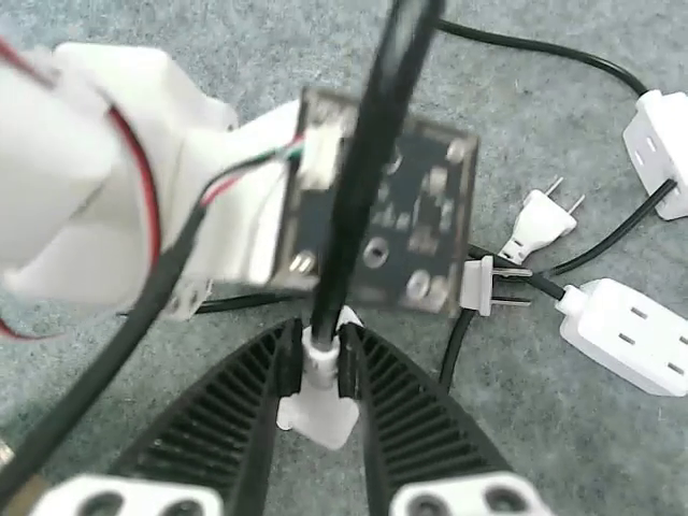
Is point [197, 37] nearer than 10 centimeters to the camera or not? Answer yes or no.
no
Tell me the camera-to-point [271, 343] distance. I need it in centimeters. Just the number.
11.5
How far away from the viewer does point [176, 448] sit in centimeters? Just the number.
8.3
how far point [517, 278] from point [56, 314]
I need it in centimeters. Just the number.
20.0
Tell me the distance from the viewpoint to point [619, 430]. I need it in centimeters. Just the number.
20.3
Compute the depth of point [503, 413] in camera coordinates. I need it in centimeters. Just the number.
20.4
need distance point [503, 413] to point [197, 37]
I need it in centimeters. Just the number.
23.0
